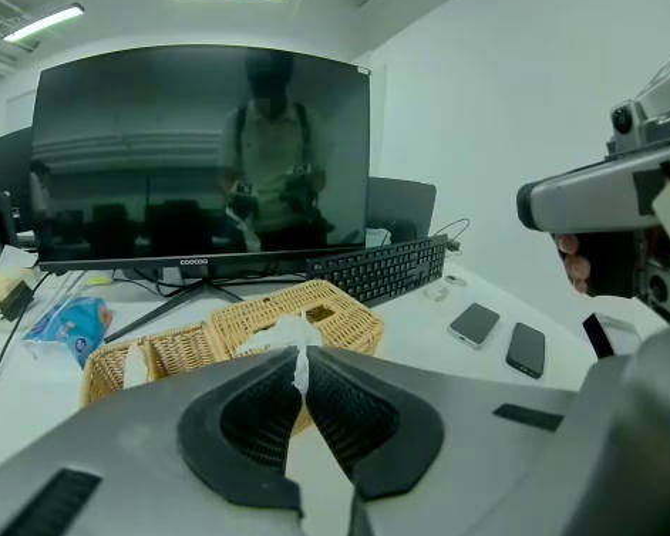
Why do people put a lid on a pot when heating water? A lid keeps the heat in, so the water boils faster.
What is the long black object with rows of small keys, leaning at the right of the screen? A computer keyboard
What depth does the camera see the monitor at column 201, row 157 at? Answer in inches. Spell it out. Ten inches.
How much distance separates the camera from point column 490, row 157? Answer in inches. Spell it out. Thirty-seven inches.
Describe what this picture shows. A gripper holds a bit of white material over a wicker basket on a white desk, with a large dark monitor, a keyboard and two phones nearby.
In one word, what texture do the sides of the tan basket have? Woven
